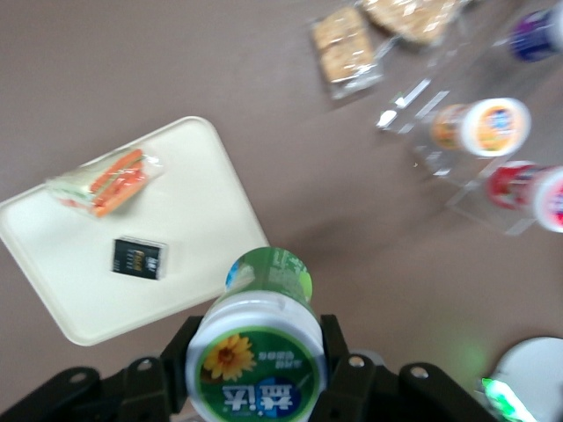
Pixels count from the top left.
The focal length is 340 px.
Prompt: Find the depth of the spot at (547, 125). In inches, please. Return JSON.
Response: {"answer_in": 18.8}

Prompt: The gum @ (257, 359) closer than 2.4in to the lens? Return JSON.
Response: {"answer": false}

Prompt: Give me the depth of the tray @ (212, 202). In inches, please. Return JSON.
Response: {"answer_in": 20.1}

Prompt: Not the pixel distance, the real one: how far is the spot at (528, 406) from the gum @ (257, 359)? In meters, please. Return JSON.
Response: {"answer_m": 0.575}

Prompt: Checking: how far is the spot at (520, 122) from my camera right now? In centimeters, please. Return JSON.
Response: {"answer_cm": 31.5}

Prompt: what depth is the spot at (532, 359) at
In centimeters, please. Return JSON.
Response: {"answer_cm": 53.3}

